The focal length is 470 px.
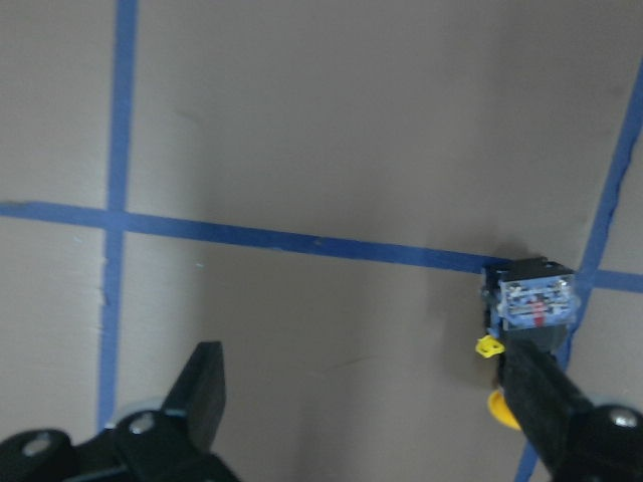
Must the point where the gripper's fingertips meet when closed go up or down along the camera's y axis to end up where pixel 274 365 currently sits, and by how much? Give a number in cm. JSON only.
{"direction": "down", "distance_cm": 2.9}

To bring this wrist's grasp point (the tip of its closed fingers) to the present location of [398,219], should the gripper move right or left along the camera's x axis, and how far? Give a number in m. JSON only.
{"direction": "right", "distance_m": 0.022}

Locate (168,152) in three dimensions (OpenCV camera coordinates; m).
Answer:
(-0.076, -0.041, 0.222)

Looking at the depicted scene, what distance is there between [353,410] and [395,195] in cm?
12.1

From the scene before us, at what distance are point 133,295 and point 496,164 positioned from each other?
0.193 m

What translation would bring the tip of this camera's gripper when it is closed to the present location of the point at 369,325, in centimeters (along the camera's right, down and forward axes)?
(0.9, 0.7, 8.7)

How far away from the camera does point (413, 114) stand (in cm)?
21.9

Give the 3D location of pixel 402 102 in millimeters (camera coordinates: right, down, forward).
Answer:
(34, -63, 217)

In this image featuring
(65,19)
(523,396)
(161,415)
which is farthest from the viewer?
(65,19)

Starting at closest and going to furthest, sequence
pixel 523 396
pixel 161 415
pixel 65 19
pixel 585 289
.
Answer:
pixel 161 415, pixel 523 396, pixel 65 19, pixel 585 289

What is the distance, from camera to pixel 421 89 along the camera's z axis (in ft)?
0.708

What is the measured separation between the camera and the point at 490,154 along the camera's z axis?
0.224 metres

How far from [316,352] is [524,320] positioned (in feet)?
0.344

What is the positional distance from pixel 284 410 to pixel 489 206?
6.05 inches

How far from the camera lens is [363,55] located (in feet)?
0.695

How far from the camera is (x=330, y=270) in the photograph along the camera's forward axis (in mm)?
238

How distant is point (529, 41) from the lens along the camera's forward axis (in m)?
0.211

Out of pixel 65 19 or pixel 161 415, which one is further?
pixel 65 19

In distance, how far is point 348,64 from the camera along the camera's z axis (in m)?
0.213

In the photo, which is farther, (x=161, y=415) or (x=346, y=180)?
(x=346, y=180)

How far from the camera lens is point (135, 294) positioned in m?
0.240

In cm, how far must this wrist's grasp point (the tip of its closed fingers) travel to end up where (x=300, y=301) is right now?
8.7

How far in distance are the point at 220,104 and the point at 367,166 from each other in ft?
0.242

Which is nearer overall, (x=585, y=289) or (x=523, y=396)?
(x=523, y=396)

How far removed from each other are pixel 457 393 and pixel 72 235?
21.7 cm

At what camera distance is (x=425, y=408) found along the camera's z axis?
25.9 cm

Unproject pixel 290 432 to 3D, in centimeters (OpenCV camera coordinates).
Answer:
(-2.2, 10.8, 26.2)
